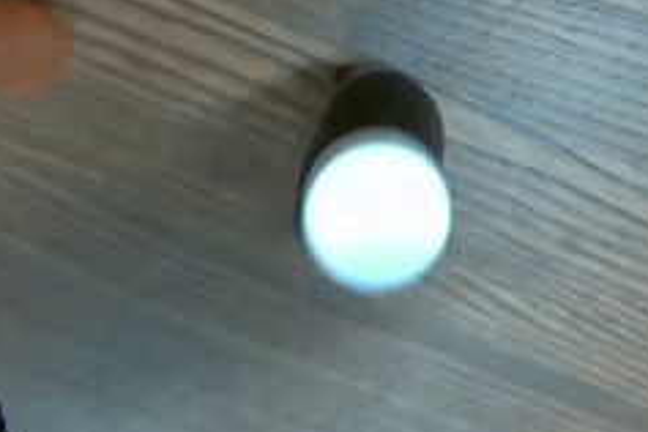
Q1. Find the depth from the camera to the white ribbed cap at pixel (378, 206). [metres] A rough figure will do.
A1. 0.17

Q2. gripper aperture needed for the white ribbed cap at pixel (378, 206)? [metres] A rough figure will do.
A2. 0.03

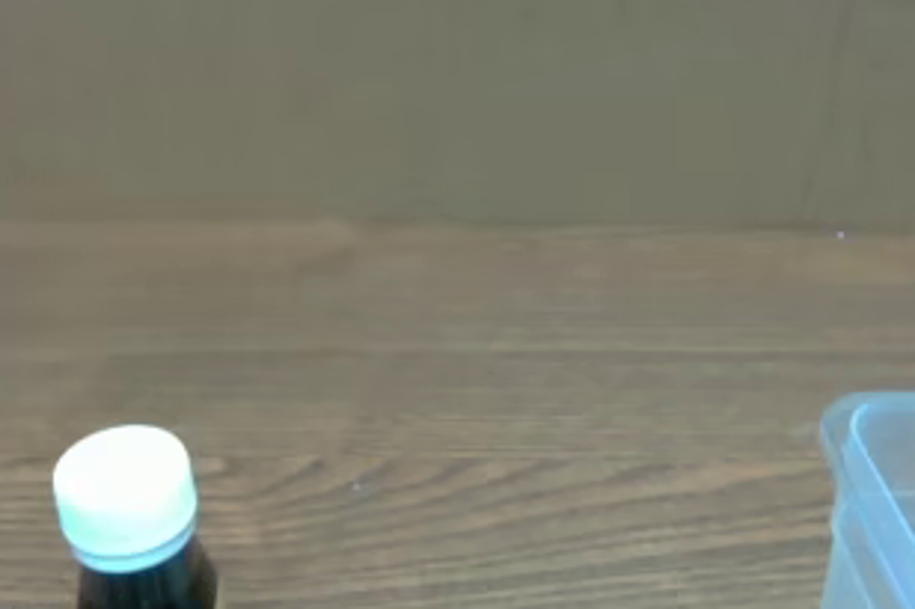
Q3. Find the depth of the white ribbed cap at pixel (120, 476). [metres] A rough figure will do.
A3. 0.22

